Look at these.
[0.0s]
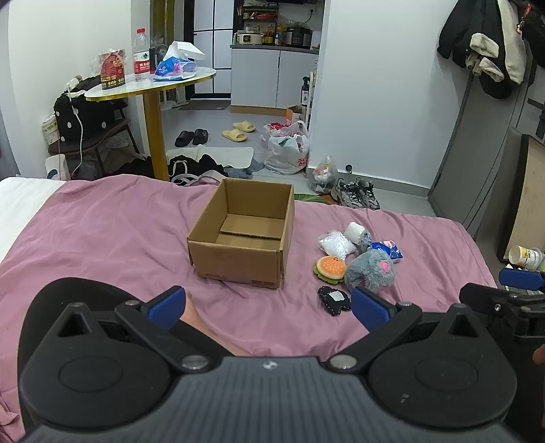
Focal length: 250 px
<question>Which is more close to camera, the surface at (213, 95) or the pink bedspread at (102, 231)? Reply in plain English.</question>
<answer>In the comparison between the surface at (213, 95) and the pink bedspread at (102, 231), the closer to the camera is the pink bedspread at (102, 231).</answer>
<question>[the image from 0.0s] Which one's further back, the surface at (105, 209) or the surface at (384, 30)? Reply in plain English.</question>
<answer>Depth comparison of the surface at (105, 209) and the surface at (384, 30): the farther is the surface at (384, 30).</answer>
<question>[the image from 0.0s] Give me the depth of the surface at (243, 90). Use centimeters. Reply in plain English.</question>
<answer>The camera is separated from the surface at (243, 90) by 231.2 cm.</answer>
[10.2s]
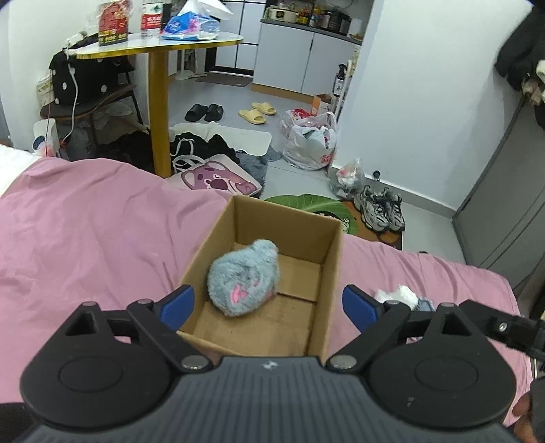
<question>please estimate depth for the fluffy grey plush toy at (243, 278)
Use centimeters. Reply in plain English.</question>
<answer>Relative to the camera, the fluffy grey plush toy at (243, 278) sits at a depth of 29.0 cm.</answer>
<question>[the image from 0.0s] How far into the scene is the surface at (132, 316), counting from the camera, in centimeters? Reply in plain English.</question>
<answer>By my estimate, the surface at (132, 316) is 8.0 cm from the camera.</answer>
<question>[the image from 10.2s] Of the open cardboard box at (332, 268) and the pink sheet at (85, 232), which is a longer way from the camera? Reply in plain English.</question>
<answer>Of the open cardboard box at (332, 268) and the pink sheet at (85, 232), the camera is farther from the pink sheet.</answer>
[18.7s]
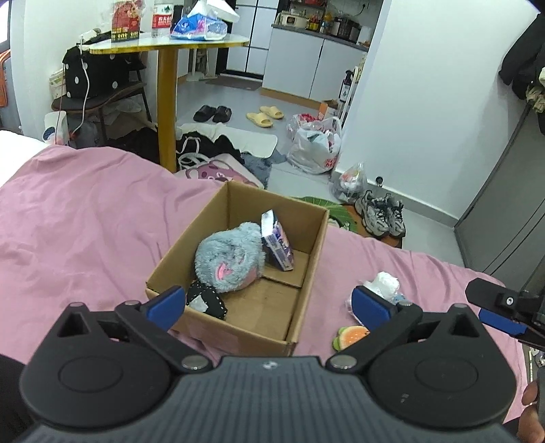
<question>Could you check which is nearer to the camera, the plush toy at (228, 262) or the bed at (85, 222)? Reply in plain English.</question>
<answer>Of the bed at (85, 222) and the plush toy at (228, 262), the one nearer the lens is the plush toy.</answer>
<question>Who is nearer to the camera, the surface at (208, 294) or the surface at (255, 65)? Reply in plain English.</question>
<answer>Checking the surface at (208, 294) against the surface at (255, 65), the one with less depth is the surface at (208, 294).</answer>
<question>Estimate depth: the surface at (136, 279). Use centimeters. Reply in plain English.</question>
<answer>In this image, the depth of the surface at (136, 279) is roughly 31.5 cm.</answer>
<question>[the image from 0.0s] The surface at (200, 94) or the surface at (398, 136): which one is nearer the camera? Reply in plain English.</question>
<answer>Looking at the surface at (200, 94) and the surface at (398, 136), the camera sits closer to the surface at (398, 136).</answer>
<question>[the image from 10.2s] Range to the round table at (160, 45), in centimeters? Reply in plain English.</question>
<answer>The range from the camera to the round table at (160, 45) is 43.7 cm.</answer>
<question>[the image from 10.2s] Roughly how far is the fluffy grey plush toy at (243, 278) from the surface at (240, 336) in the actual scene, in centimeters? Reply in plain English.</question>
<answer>The estimated distance from the surface at (240, 336) to the fluffy grey plush toy at (243, 278) is 7.6 cm.</answer>
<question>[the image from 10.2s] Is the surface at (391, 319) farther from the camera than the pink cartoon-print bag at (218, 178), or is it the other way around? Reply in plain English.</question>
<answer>Checking the surface at (391, 319) against the pink cartoon-print bag at (218, 178), the farther from the camera turns out to be the pink cartoon-print bag at (218, 178).</answer>
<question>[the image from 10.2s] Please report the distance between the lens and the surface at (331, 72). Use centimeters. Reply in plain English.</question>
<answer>The range from the camera to the surface at (331, 72) is 191.7 cm.</answer>
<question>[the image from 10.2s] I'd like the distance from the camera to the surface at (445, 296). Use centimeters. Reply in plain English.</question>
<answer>The distance from the camera to the surface at (445, 296) comes out to 37.1 cm.</answer>
